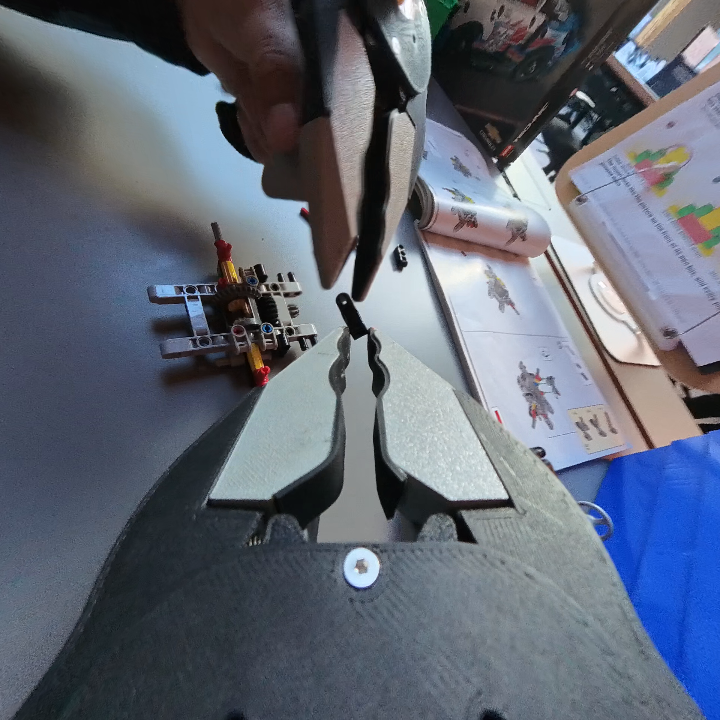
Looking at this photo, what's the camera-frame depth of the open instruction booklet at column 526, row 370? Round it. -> Looks like 12 inches.
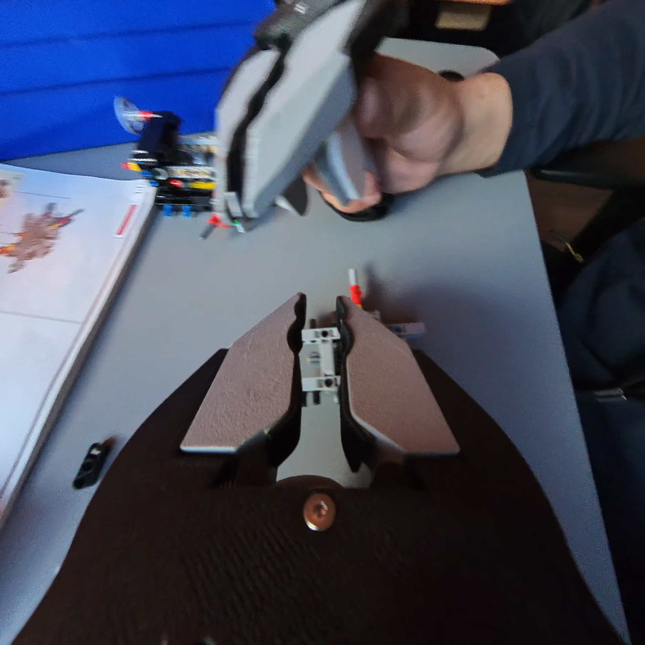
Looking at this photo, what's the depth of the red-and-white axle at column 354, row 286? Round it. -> Looks like 8 inches.
